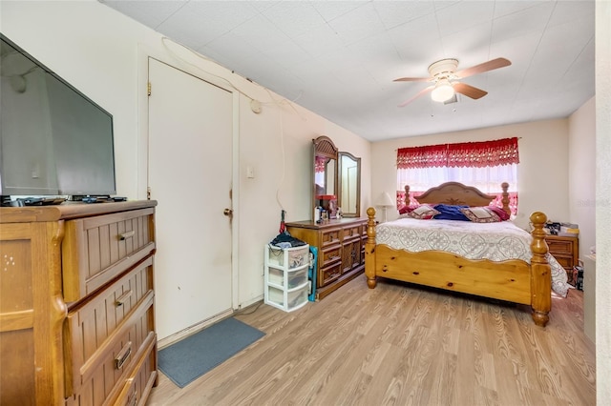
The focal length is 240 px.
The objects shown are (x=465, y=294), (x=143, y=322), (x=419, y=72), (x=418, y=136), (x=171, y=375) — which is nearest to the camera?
(x=143, y=322)

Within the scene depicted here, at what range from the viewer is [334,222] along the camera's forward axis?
3078mm

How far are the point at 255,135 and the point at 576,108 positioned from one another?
4.05m

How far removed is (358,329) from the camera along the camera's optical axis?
6.74 ft

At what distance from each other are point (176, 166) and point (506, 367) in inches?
106

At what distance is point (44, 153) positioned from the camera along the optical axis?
0.84m

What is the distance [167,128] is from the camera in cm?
182

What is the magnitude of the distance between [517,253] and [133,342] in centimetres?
299

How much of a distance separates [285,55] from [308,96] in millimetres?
837

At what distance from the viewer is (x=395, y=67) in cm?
218

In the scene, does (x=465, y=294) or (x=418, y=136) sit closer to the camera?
(x=465, y=294)

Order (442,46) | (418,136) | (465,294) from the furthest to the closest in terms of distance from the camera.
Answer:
1. (418,136)
2. (465,294)
3. (442,46)

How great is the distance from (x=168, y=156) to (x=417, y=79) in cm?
210

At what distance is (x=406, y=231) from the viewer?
2828 millimetres

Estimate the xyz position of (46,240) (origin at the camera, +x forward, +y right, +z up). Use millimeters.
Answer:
(604, -641, -93)

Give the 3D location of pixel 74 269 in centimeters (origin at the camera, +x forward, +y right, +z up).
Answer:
(66, -62, -18)

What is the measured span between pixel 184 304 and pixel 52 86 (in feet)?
5.34

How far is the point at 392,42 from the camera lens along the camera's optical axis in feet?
6.04

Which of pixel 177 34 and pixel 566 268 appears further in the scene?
pixel 566 268

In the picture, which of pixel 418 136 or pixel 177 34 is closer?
pixel 177 34

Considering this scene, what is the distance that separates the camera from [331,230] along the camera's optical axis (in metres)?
2.90

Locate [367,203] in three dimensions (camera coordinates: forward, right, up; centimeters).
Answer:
(496, 125, -1)

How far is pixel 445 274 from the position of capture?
2578mm
